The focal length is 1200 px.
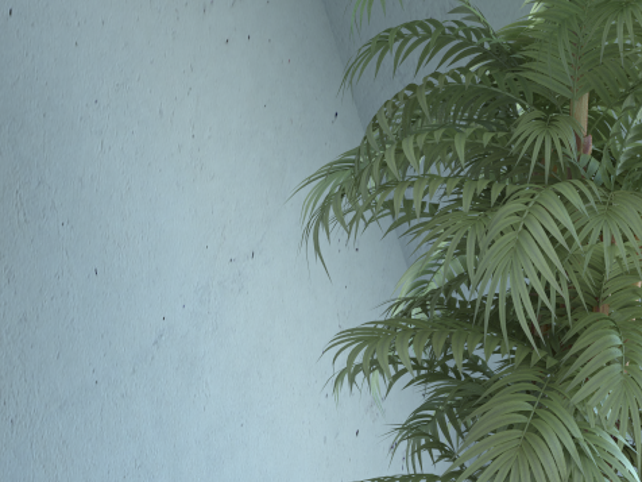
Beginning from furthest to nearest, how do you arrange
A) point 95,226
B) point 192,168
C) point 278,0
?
1. point 278,0
2. point 192,168
3. point 95,226

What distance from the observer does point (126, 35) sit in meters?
2.50

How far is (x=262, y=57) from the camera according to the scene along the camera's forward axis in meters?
2.81

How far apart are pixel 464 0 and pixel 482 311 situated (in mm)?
557

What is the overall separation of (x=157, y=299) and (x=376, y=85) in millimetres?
823

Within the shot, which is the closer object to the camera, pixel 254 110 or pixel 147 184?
pixel 147 184

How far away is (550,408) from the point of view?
4.93 feet

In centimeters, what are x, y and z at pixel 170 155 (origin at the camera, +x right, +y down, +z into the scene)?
(-32, -18, 261)

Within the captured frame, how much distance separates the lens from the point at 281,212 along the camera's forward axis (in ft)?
9.46

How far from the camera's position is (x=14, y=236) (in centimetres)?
231

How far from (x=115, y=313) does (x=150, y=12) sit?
63 centimetres

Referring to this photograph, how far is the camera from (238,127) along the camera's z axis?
276cm

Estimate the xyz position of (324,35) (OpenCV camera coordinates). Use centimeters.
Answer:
(1, -51, 298)

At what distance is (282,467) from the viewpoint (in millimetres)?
2927

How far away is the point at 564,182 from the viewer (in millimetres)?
1554

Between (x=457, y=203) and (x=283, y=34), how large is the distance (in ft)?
4.33

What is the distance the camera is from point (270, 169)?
9.34 feet

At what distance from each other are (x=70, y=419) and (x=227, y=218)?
0.59 metres

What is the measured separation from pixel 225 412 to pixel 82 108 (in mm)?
781

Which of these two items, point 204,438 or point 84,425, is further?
point 204,438

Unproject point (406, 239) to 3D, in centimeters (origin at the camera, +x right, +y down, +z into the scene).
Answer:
(23, 0, 324)

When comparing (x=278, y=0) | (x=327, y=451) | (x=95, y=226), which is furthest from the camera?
(x=327, y=451)

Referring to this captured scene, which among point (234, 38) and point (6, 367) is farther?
point (234, 38)
